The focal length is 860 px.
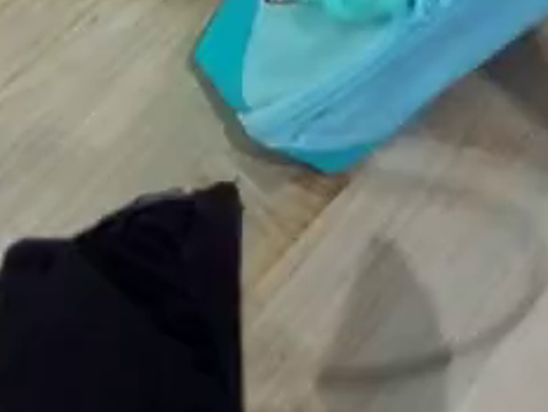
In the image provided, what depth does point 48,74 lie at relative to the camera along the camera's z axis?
31.7 centimetres

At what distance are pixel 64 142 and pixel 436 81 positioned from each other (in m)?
0.138

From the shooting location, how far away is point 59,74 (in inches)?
12.54

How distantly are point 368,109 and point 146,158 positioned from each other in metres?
0.086

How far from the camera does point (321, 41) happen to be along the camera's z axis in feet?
0.933

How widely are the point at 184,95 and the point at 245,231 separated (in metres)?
0.058

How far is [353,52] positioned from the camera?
0.272 metres

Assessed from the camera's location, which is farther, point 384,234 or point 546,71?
point 546,71

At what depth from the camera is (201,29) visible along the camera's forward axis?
34.0 centimetres

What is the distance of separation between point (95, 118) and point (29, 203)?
4.0cm

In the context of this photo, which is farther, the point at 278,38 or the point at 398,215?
the point at 398,215

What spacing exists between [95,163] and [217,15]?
73mm

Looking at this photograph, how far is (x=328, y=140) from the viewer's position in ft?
1.008

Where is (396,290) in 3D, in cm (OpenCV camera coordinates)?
(4.9, 3.3, 34.6)

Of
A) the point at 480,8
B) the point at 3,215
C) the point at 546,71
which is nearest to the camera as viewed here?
the point at 480,8

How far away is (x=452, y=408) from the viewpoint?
1.133 ft

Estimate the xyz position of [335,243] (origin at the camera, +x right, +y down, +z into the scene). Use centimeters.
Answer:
(2.4, 1.5, 34.2)

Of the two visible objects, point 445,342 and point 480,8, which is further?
point 445,342

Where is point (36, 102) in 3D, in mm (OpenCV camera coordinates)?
(-88, -39, 314)

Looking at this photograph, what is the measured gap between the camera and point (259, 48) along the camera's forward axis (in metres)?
0.304

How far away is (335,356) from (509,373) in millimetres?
76

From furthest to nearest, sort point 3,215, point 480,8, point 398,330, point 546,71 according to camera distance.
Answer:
1. point 546,71
2. point 398,330
3. point 3,215
4. point 480,8

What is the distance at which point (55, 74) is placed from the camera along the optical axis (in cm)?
31.8
